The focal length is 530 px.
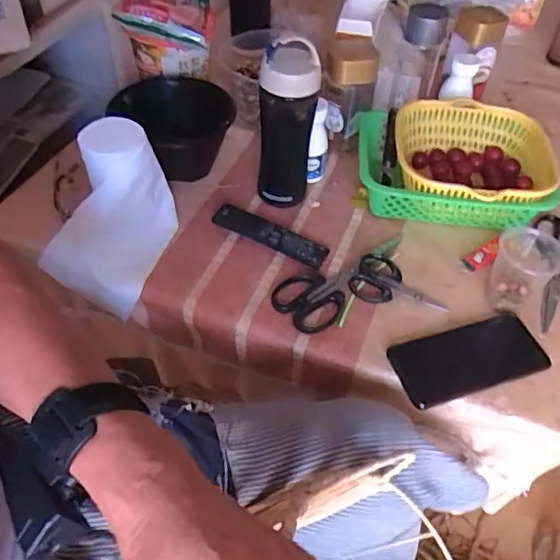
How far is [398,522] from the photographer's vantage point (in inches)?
18.55

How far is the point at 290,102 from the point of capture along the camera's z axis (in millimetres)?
585

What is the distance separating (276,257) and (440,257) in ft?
0.67

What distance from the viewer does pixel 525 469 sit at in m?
0.56

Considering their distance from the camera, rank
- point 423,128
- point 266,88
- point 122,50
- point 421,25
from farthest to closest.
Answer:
point 122,50 → point 423,128 → point 421,25 → point 266,88

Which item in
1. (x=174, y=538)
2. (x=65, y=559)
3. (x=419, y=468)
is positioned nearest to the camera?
(x=174, y=538)

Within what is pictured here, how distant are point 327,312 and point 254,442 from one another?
18.7 cm

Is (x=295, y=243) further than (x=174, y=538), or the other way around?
(x=295, y=243)

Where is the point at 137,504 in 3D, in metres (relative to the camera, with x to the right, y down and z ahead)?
(-0.070, 0.111, 0.259)

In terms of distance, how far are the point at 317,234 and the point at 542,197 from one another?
27.1 centimetres

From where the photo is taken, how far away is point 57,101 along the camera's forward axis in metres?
0.93

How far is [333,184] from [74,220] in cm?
33.5

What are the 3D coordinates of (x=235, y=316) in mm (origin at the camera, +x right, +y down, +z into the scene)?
(-49, 41, 586)

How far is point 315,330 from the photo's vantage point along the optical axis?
57.7 cm

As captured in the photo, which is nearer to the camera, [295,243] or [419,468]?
[419,468]

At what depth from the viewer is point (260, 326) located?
581 mm

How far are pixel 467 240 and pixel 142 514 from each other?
1.795ft

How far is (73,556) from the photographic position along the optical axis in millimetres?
376

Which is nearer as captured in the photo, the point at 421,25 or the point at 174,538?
the point at 174,538

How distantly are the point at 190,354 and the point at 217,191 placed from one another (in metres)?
0.22

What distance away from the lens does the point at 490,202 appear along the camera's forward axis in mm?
627

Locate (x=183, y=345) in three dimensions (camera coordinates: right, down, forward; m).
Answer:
(-0.120, 0.082, 0.656)

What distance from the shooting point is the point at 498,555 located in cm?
82.8
